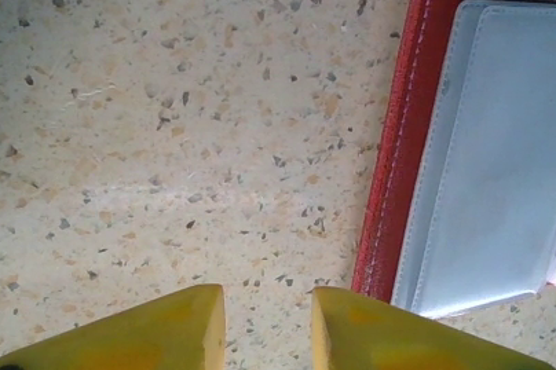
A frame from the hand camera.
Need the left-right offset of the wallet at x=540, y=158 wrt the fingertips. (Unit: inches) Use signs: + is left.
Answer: -3.1
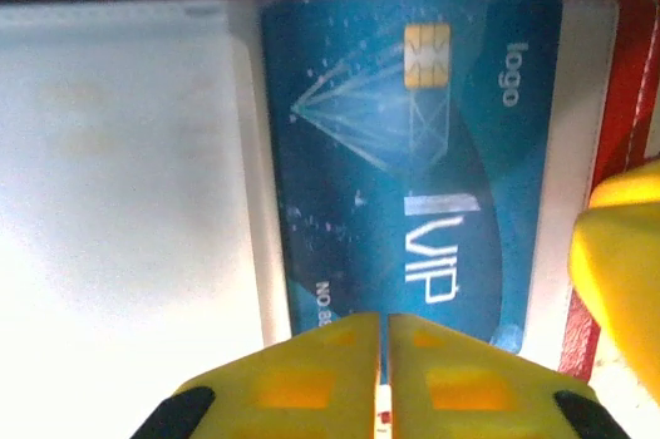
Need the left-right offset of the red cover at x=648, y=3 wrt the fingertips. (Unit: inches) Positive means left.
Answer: -2.1
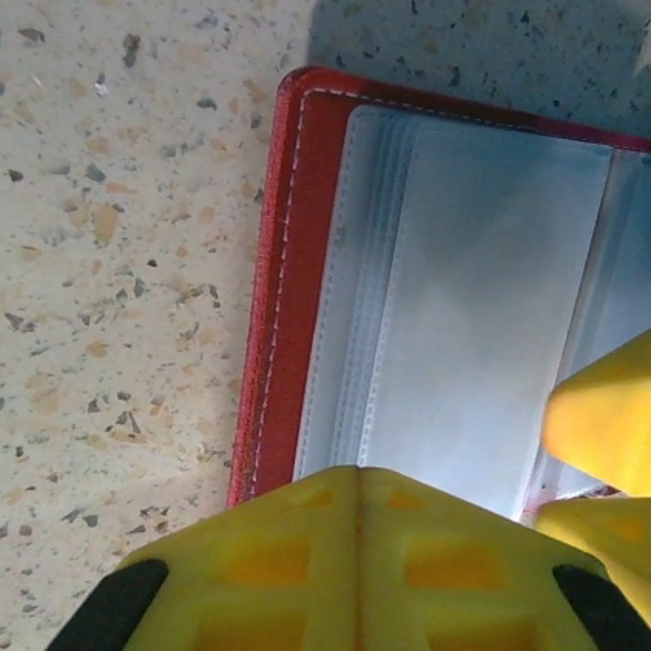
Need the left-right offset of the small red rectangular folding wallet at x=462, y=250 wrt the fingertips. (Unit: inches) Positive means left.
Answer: -0.7
